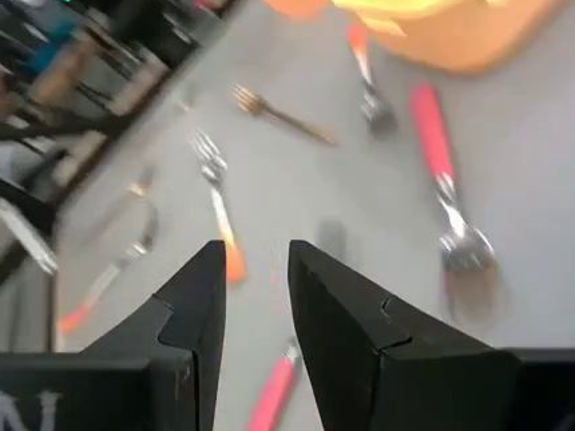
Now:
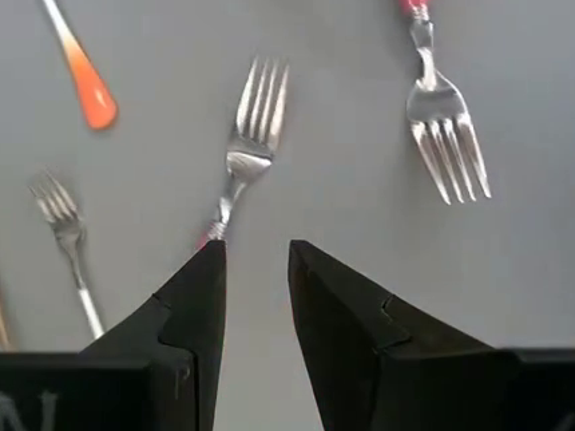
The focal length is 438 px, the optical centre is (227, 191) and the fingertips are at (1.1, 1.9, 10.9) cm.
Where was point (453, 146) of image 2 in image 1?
[480, 275]
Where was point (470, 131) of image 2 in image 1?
[493, 260]
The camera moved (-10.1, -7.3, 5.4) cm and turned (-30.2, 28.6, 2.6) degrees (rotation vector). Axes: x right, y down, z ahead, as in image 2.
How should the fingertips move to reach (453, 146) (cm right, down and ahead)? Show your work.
Same point in image 1: (480, 275)
Lens distortion: small
With the camera's turn undone = (480, 275) rotated by (30.2, -28.6, -2.6) degrees = (237, 31)
Parallax in x = 237 - 453 = -216 px
Pixels from centre = 237 - 227 = 10 px
Depth = (focal length · move right - pixels from centre · move ahead) / parallax = (438 · (-10.1) - 10 · 5.4) / (-216) = (-4423.8 - 54) / (-216) = -4477.8 / (-216) = 20.7 cm
Right of the camera = (x - centre x) · depth / focal length = (453 - 227) · 20.7 / 438 = 10.7 cm
Down from the camera = (y - centre y) · depth / focal length = (146 - 191) · 20.7 / 438 = -2.1 cm
Offset = (right, down, depth) - fingertips = (10.7, -2.1, 20.7) - (1.1, 1.9, 10.9) = (9.6, -4.0, 9.8) cm
Between the fingers? no
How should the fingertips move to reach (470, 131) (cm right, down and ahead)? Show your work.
Same point in image 1: (493, 260)
Lens distortion: small
With the camera's turn undone = (493, 260) rotated by (30.2, -28.6, -2.6) degrees = (248, 17)
Parallax in x = 248 - 470 = -222 px
Pixels from centre = 248 - 227 = 21 px
Depth = (focal length · move right - pixels from centre · move ahead) / parallax = (438 · (-10.1) - 21 · 5.4) / (-222) = (-4423.8 - 113.4) / (-222) = -4537.2 / (-222) = 20.4 cm
Right of the camera = (x - centre x) · depth / focal length = (470 - 227) · 20.4 / 438 = 11.3 cm
Down from the camera = (y - centre y) · depth / focal length = (131 - 191) · 20.4 / 438 = -2.8 cm
Offset = (right, down, depth) - fingertips = (11.3, -2.8, 20.4) - (1.1, 1.9, 10.9) = (10.2, -4.7, 9.5) cm
Between the fingers? no
